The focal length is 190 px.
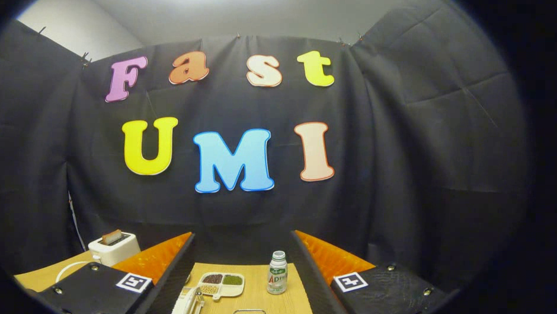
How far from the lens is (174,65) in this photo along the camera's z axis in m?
0.80

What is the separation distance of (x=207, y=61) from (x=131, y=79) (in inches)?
17.29

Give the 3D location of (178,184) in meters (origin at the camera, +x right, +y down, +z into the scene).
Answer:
(-0.428, 0.140, 0.753)

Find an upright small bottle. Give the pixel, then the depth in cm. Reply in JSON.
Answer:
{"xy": [277, 272], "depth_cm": 45.7}

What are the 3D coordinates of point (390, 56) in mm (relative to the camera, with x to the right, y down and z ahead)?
(600, -574, 730)

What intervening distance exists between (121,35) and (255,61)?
1706 mm

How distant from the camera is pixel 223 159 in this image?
0.80 metres

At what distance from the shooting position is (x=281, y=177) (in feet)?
2.75

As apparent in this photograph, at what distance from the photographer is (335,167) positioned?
34.40 inches

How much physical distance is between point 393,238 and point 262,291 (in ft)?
2.02

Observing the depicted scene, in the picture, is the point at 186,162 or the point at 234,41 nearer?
the point at 186,162

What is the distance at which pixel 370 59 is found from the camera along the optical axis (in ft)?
2.79

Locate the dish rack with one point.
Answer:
(185,313)

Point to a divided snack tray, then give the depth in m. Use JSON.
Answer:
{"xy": [221, 285], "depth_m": 0.496}

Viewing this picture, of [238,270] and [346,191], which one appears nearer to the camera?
[238,270]

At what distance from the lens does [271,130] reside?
2.794ft

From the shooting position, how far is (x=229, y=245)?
2.516 feet

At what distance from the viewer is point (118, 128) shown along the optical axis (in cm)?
70.6

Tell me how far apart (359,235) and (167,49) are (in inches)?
60.04

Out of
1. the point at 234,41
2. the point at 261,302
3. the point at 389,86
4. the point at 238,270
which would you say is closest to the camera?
the point at 261,302

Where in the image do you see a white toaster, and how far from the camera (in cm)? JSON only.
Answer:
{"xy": [115, 247], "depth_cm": 39.6}
